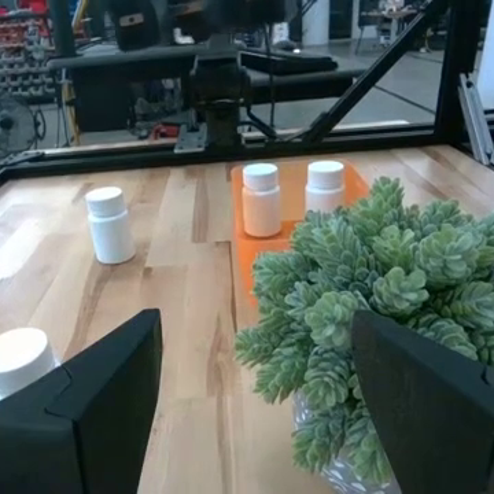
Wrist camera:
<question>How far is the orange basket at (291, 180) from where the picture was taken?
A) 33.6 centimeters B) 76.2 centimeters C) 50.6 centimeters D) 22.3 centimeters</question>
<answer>C) 50.6 centimeters</answer>
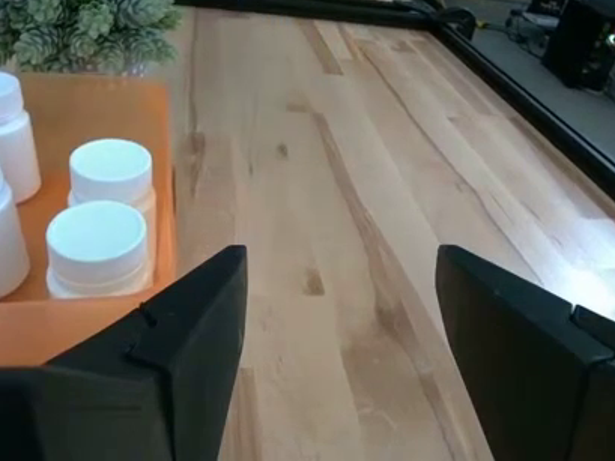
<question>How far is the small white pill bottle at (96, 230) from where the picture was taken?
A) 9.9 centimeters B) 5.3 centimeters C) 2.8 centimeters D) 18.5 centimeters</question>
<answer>D) 18.5 centimeters</answer>
